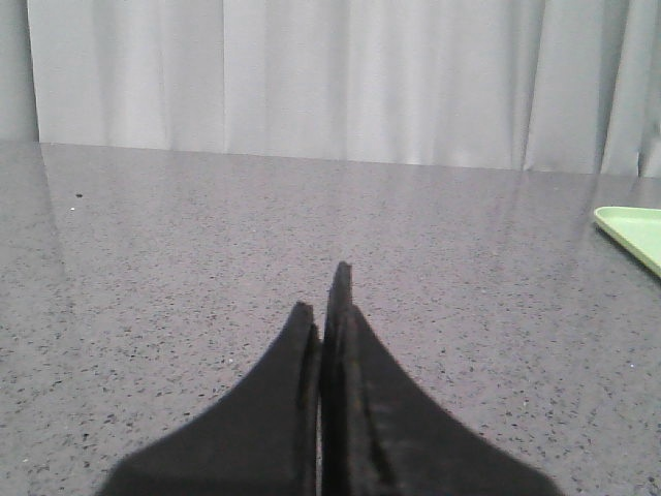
Find the depth of pixel (364, 264). Tell me briefly. 405 millimeters.
nearer the camera? pixel (346, 304) or pixel (187, 51)
Answer in a sentence. That's pixel (346, 304).
What's the as-the-crow-flies distance from pixel (254, 74) to pixel (346, 304)? Tell me briefly. About 664 millimeters apart.
Work out how far pixel (187, 51) is from pixel (230, 155). Tell me briefly. roughly 157 millimeters
please estimate depth for pixel (369, 127)
Tell me briefly. Estimated at 743 millimeters.
Estimate the distance from the camera to pixel (304, 96). Tell me briefly. About 733 millimeters.
